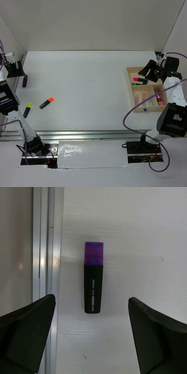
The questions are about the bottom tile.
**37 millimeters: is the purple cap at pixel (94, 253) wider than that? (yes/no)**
no

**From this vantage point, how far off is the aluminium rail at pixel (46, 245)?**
0.220 meters

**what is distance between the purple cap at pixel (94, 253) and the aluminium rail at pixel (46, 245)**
0.071 meters

